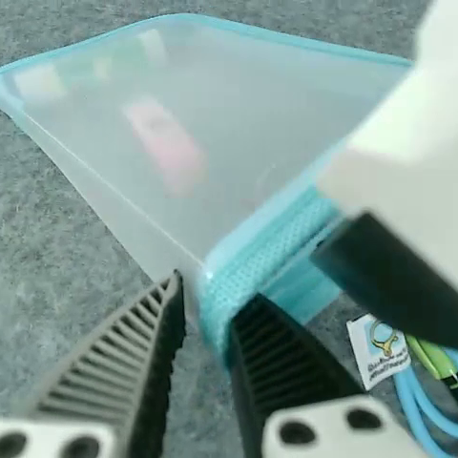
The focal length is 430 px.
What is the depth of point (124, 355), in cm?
9.2
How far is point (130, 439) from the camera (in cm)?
7.3
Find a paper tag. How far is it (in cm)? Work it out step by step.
Position in the image: (378, 345)
Opposite edges: (355, 356), (404, 340)
Span in pixels = √((404 - 355)² + (356 - 340)²) = 52 px
Actual span ≈ 2.3 cm
Distance = focal length × actual span / span in pixels = 430 × 2.3 / 52 = 19.0 cm
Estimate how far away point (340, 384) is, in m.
0.08
